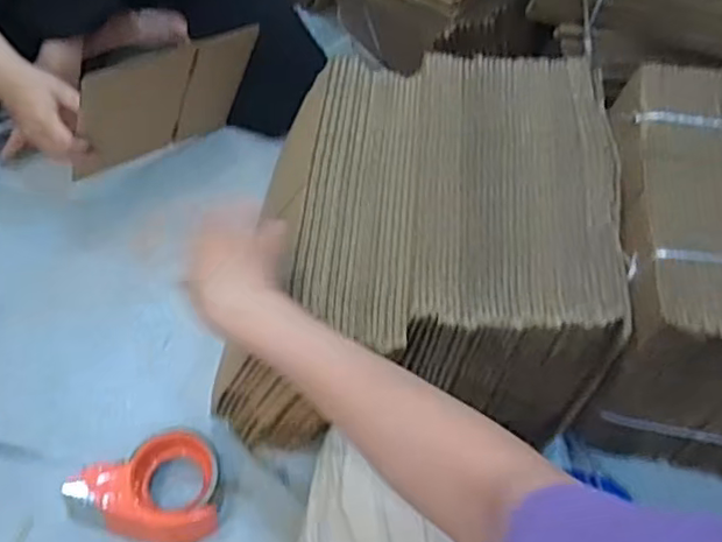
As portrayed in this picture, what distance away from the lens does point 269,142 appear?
3.389 ft

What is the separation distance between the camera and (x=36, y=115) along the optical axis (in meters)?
0.82

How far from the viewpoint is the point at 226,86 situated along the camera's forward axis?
3.162ft

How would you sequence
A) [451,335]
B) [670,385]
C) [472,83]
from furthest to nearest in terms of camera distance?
[472,83], [670,385], [451,335]

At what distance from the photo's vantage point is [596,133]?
723 mm

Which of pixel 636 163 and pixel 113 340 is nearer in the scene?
pixel 636 163

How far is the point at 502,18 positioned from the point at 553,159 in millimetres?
398

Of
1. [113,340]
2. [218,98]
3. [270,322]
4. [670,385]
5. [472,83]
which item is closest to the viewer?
[270,322]

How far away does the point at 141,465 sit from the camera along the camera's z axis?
69.3 cm

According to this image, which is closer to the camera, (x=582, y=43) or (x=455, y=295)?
(x=455, y=295)

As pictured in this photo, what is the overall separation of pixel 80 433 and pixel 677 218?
643mm

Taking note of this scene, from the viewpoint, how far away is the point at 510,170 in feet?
2.26

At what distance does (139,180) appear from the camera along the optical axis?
0.97 meters

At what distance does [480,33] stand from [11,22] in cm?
63.1

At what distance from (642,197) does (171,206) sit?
1.926 feet

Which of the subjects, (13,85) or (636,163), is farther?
(13,85)

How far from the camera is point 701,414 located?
2.285ft

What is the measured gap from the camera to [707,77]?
2.472ft

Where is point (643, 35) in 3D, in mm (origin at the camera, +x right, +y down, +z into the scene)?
(331, -279, 846)

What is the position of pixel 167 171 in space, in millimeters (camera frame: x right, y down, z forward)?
(-274, -141, 982)

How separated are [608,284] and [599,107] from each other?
0.23 metres

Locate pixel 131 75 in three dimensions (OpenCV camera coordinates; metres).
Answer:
(-0.275, -0.234, 0.822)

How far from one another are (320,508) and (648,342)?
1.040 feet
